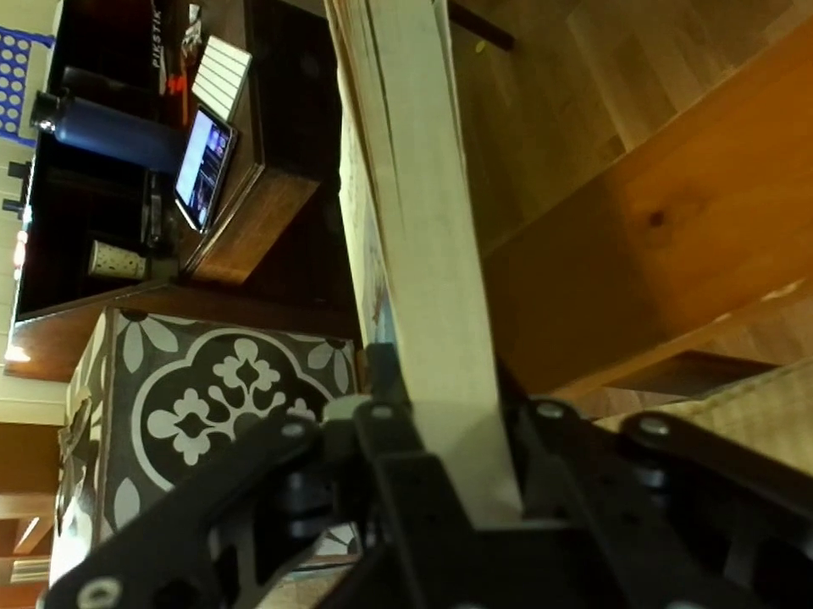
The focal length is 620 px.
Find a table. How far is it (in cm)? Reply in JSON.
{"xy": [264, 223], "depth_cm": 106.3}
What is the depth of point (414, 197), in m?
0.13
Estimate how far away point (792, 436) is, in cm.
23.5
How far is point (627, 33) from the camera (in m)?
1.23
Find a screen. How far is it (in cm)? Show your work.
Location: (205, 170)
Endpoints: (188, 222), (218, 117)
Size in pixels = √((218 - 188)² + (222 - 117)²) = 109 px
True size ≈ 19.4 cm
Distance from the camera = focal length × true size / size in pixels = 620 × 19.4 / 109 = 110.3 cm
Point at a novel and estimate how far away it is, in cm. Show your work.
Location: (434, 255)
Endpoints: (385, 269), (478, 250)
Size in pixels = √((478 - 385)² + (269 - 250)²) = 95 px
True size ≈ 2.1 cm
Distance from the camera = focal length × true size / size in pixels = 620 × 2.1 / 95 = 13.7 cm
